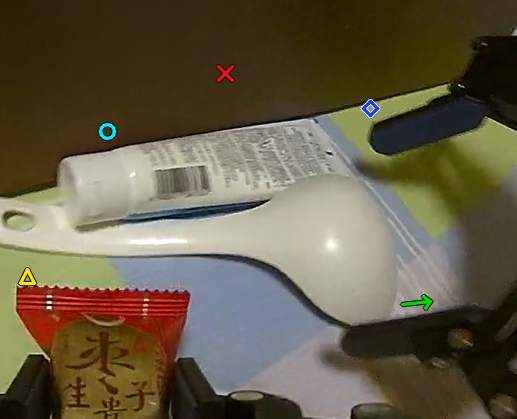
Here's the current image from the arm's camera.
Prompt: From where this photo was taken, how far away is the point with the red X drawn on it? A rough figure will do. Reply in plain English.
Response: I'd say 23 cm.

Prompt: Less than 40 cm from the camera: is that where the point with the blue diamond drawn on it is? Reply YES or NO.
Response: YES

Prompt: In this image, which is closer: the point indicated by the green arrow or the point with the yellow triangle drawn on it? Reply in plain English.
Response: Going with the point with the yellow triangle drawn on it.

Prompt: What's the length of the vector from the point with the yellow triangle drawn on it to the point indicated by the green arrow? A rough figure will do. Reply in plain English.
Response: ~18 cm

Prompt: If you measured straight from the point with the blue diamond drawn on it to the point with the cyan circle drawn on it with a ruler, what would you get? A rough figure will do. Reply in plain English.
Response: Roughly 16 cm in a straight line.

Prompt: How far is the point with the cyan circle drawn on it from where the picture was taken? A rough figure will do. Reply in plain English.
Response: 22 cm.

